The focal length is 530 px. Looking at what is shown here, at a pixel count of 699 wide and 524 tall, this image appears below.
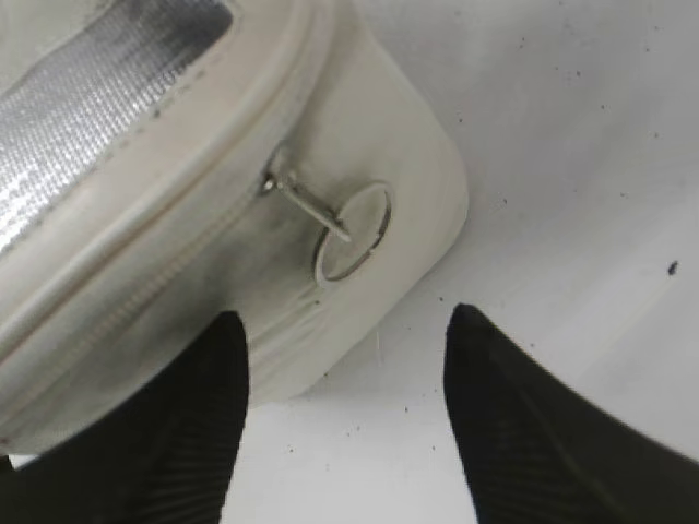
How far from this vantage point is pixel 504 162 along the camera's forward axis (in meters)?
0.187

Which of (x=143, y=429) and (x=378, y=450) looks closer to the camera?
(x=143, y=429)

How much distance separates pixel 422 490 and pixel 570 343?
67 mm

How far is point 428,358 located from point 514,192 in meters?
0.064

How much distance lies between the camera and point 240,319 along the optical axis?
0.379 ft

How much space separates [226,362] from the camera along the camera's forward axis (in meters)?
0.102

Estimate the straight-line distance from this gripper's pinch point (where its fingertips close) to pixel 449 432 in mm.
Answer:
74

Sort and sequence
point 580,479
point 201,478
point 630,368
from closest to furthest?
point 580,479 < point 201,478 < point 630,368

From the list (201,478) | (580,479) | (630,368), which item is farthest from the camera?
(630,368)

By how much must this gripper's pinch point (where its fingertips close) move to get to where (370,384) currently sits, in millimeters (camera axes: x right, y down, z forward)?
(8, 25, 67)

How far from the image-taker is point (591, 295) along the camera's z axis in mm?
169

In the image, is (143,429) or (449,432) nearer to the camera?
(143,429)

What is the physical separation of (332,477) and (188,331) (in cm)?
10.4

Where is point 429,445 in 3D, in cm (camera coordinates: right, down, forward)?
(2.6, 6.7, 17.7)

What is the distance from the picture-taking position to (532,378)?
3.47 inches

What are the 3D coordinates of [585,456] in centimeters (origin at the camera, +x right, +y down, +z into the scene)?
(2.9, 2.7, 6.7)

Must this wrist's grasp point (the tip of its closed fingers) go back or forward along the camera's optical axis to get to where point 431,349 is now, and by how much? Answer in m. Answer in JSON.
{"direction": "forward", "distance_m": 0.062}

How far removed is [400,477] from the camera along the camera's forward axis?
179mm

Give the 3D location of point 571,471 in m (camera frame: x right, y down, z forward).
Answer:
(0.026, 0.027, 0.064)

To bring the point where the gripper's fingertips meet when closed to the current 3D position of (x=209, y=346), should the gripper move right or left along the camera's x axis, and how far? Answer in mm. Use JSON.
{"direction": "left", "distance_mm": 25}

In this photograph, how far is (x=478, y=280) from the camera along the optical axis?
0.597 feet

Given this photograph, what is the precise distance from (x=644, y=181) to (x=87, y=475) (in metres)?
0.170

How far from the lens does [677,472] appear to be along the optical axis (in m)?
0.063

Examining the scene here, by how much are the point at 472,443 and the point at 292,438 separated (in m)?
0.107

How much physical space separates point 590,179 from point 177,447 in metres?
0.151

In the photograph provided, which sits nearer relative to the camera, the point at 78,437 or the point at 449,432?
the point at 78,437

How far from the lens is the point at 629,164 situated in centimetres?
17.3
